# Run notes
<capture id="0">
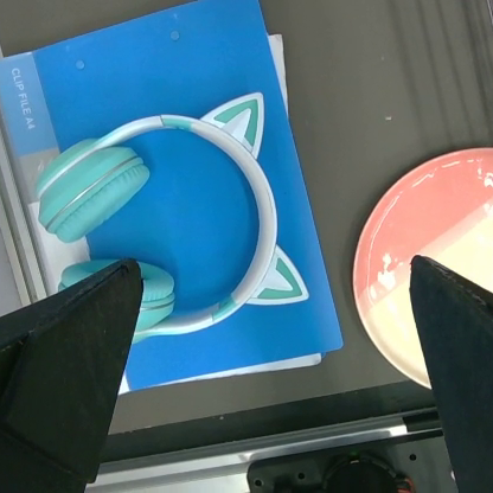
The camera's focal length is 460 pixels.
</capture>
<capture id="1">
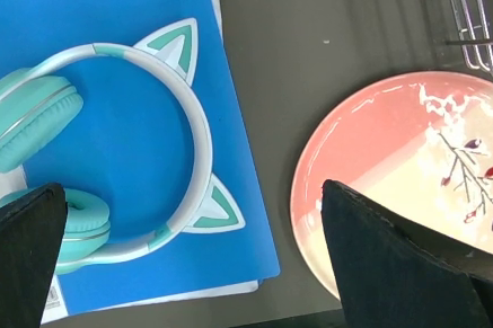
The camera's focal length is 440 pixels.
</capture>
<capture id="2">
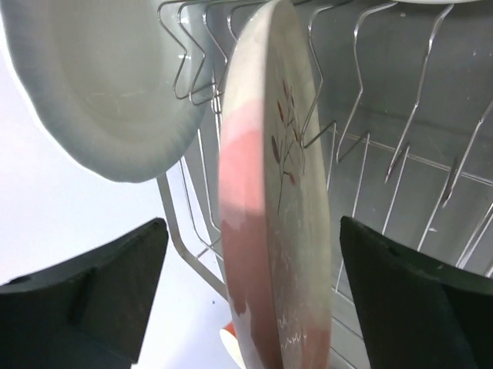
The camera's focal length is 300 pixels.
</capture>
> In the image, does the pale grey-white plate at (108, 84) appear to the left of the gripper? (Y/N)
Y
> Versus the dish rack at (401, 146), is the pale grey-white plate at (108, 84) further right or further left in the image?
left
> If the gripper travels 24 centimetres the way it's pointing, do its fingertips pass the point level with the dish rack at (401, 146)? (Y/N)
Y
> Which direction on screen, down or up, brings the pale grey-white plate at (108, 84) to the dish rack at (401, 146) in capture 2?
down
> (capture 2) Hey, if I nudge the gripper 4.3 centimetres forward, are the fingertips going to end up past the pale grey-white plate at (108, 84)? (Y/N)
N
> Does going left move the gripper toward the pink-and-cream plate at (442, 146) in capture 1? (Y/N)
N
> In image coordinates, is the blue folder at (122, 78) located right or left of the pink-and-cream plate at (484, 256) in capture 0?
left
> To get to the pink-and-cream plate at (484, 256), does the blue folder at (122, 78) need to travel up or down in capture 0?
down
